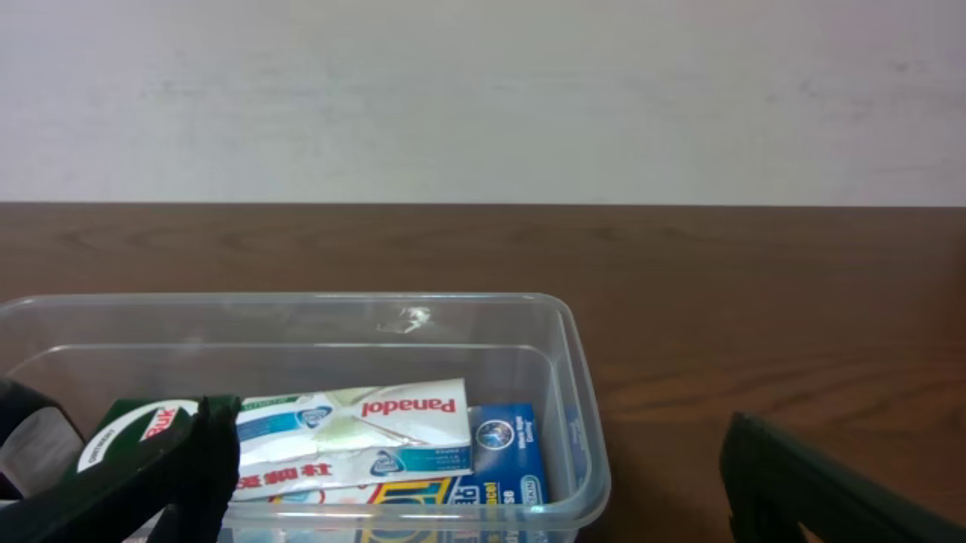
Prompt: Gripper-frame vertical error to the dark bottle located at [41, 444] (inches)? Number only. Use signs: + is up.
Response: -4.2

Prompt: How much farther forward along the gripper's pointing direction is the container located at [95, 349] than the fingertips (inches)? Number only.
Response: 6.5

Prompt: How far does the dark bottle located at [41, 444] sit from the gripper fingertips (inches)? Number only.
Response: 10.4

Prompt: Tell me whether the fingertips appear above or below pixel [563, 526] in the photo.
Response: above

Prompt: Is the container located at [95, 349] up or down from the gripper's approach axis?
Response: down

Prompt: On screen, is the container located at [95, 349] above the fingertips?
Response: yes

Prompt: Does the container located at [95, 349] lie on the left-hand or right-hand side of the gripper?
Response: left

